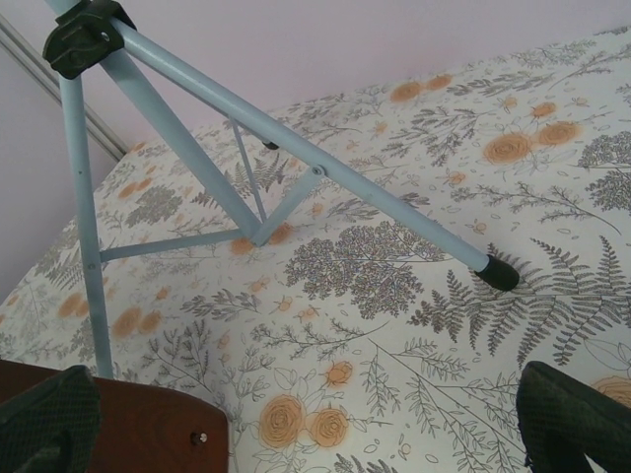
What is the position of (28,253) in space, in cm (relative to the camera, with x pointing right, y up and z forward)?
(-52.0, -3.1, 74.3)

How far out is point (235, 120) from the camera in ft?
0.893

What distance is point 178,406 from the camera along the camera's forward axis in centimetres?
27.9

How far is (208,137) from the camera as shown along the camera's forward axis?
2.361 feet

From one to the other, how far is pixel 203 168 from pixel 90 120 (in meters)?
0.641

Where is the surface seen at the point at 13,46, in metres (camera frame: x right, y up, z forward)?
(-0.533, 0.334, 0.724)

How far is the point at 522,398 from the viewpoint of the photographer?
0.309ft

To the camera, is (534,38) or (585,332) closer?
(585,332)

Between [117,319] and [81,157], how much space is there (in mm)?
263

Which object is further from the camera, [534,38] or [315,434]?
[534,38]

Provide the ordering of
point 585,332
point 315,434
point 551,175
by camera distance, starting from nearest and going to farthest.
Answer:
point 585,332, point 315,434, point 551,175

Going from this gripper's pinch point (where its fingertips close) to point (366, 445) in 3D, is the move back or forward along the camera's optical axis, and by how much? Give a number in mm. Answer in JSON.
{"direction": "forward", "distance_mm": 180}

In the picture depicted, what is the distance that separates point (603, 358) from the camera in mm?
248

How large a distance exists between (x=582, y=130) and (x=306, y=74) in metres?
0.363

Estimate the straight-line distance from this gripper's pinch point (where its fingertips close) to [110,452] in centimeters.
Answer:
20.5

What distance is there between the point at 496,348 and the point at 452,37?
1.210 ft

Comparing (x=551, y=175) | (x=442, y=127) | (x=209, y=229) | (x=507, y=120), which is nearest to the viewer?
(x=551, y=175)

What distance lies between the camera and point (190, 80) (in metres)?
0.261

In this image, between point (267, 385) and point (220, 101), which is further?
point (267, 385)

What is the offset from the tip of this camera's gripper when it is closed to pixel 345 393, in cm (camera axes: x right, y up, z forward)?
(2.2, -7.9, 21.0)

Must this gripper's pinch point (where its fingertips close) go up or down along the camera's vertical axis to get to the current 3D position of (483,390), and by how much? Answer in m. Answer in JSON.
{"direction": "down", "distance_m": 0.061}

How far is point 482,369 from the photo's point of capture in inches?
10.79

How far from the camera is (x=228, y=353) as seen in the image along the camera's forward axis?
0.381m

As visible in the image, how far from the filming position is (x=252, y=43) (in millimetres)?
584

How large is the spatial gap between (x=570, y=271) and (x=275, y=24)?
1.494 ft

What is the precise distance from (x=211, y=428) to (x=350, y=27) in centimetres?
46.6

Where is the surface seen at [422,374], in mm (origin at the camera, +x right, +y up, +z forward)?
(72, -94, 289)
